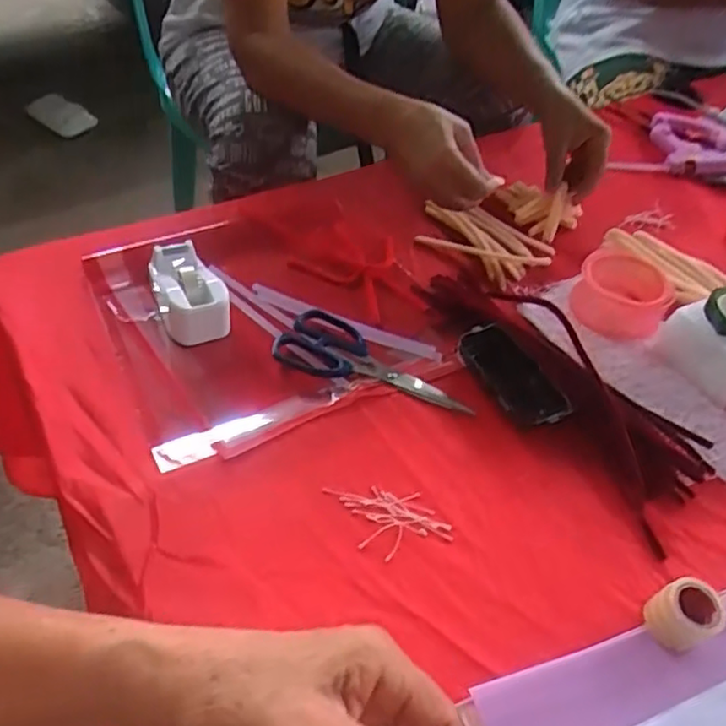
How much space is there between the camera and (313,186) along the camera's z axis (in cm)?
75.9

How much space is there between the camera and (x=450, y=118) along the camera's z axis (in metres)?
0.636

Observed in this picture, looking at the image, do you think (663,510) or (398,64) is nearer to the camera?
(663,510)

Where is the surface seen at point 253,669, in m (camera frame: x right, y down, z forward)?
(-0.038, 0.107, 0.230)

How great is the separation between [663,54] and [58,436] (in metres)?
1.128

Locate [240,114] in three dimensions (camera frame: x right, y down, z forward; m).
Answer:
(-0.139, -0.281, 0.744)

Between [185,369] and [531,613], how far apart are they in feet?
1.132

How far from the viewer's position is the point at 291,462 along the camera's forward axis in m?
0.493

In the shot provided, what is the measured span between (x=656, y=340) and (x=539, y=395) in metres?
0.151

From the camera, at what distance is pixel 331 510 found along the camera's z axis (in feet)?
1.555

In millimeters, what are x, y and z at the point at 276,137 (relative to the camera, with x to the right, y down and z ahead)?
(-97, -253, 737)

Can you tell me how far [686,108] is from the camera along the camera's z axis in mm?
940

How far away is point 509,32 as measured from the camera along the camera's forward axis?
0.850 metres

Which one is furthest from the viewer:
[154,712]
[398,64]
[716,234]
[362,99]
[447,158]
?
[398,64]

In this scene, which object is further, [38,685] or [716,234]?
[716,234]

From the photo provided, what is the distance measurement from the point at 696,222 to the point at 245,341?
0.557m

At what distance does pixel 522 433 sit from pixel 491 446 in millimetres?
27

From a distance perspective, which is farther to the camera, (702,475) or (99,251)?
(99,251)

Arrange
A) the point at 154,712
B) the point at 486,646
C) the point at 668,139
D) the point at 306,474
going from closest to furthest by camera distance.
the point at 154,712 → the point at 486,646 → the point at 306,474 → the point at 668,139

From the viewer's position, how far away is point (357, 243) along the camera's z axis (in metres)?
0.699

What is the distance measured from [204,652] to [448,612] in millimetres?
241

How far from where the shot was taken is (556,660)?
41.6 centimetres

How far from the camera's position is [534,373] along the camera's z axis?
1.828ft
